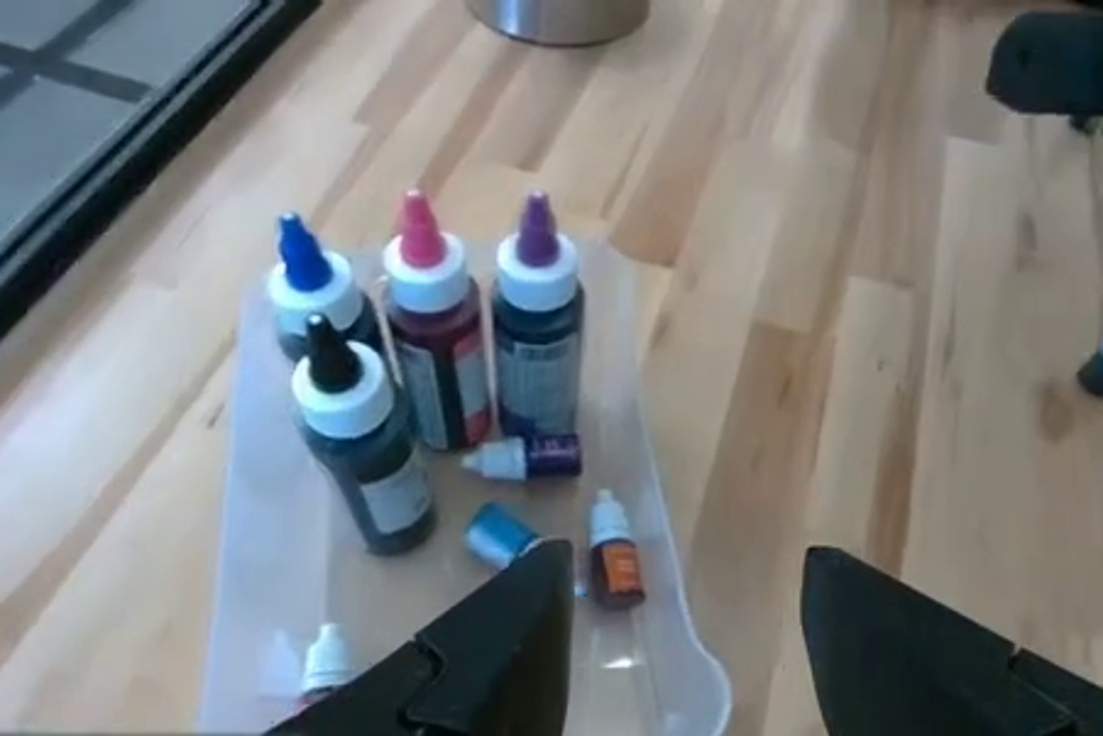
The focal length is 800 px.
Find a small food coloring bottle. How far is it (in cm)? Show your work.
Position in the image: (314, 289)
Endpoints: (271, 300), (353, 278)
Span in the image = √((353 − 271)² + (300 − 278)²) = 85 px
Physical span ≈ 2.7 cm
Distance from the camera = focal length × physical span ÷ span in the image = 800 × 2.7 ÷ 85 = 25.4 cm
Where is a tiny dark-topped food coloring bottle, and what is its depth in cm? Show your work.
Position in the image: (341, 382)
Endpoints: (316, 455), (406, 412)
Span in the image = √((406 − 316)² + (455 − 412)²) = 100 px
Physical span ≈ 3.1 cm
Distance from the camera = focal length × physical span ÷ span in the image = 800 × 3.1 ÷ 100 = 24.8 cm
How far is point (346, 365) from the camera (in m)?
0.23
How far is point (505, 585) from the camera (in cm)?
9.0
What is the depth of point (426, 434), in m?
0.33
